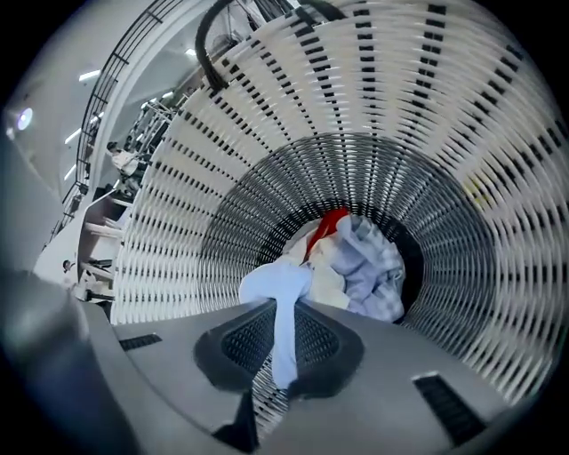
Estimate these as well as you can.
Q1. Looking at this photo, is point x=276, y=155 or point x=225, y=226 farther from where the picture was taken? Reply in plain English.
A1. Of point x=276, y=155 and point x=225, y=226, the more distant from the viewpoint is point x=225, y=226.

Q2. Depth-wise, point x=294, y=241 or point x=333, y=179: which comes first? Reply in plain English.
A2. Looking at point x=294, y=241 and point x=333, y=179, what sits nearer the lens is point x=333, y=179.

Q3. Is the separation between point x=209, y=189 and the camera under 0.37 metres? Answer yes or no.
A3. Yes

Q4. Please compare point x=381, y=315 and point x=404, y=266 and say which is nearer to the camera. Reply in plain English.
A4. Of point x=404, y=266 and point x=381, y=315, the one nearer the lens is point x=381, y=315.

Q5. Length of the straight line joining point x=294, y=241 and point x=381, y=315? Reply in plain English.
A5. Going straight from point x=294, y=241 to point x=381, y=315 covers 0.250 metres.

